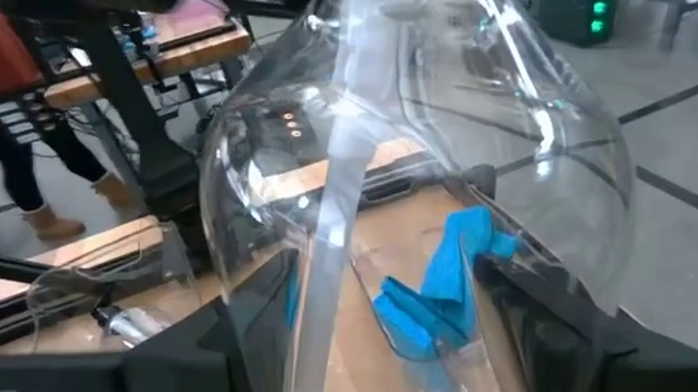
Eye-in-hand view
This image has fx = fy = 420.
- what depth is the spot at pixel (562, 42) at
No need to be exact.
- roughly 3.5 meters
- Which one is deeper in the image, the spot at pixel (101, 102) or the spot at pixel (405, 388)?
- the spot at pixel (101, 102)
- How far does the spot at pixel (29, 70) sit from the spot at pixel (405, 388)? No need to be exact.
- roughly 2.3 meters
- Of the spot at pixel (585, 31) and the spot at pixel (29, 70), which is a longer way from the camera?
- the spot at pixel (585, 31)
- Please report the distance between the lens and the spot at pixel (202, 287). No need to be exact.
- roughly 0.6 meters
